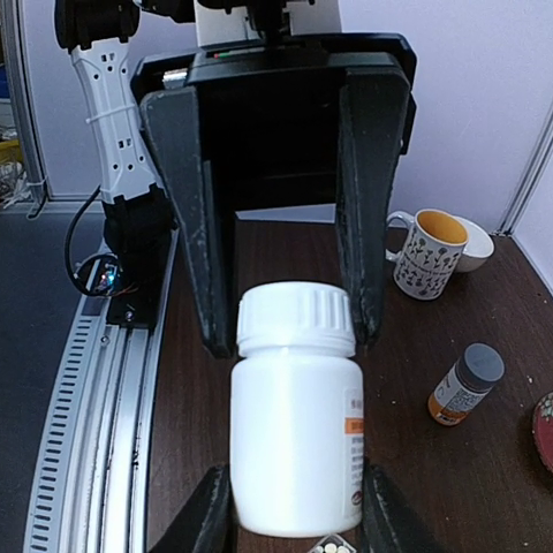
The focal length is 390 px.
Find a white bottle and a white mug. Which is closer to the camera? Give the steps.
White bottle: pixel (296, 386), depth ≈ 8.0 cm
White mug: pixel (429, 256), depth ≈ 53.6 cm
Depths: 8.0 < 53.6
Closer: white bottle
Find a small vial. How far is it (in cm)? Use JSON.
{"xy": [477, 369], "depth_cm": 37.5}
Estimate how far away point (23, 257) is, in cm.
54.3
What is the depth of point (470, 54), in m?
0.56
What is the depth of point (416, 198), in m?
0.77
